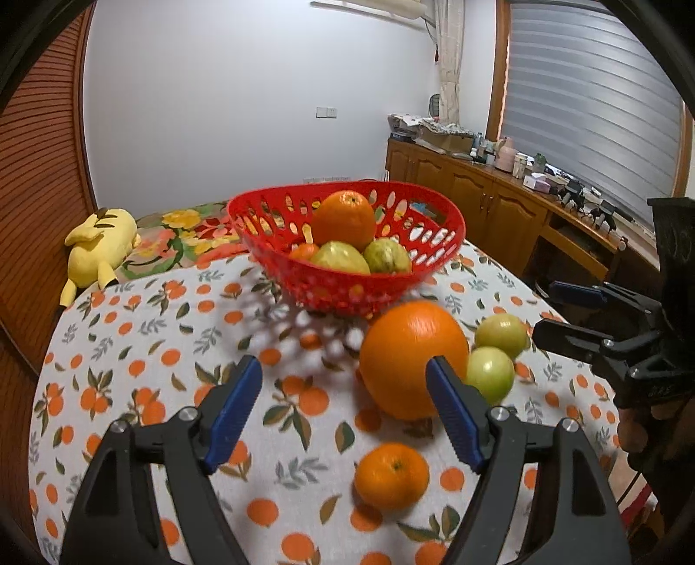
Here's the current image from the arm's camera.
The actual distance between the table at pixel (130, 348) and the cluttered wooden sideboard at pixel (500, 191) is close to 165.7 centimetres.
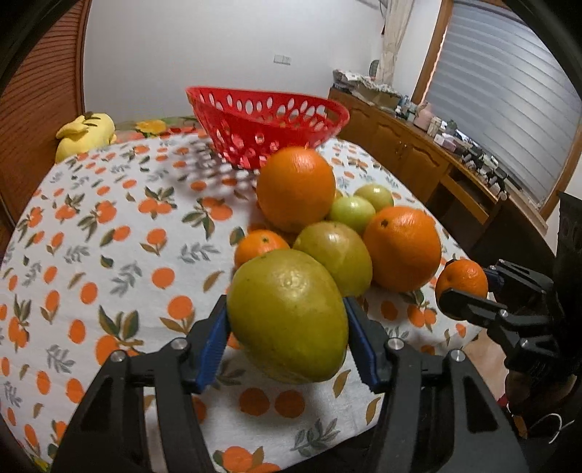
The actual distance between the yellow-green fruit at pixel (287, 314) and the spot at (406, 104) is close to 218.3 centimetres.
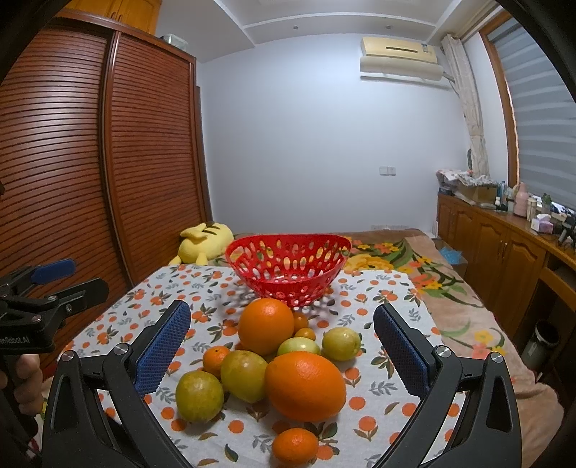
The actual distance between the red perforated basket at pixel (288, 264) and the floral blanket at pixel (425, 266) is close to 89.5 centimetres.
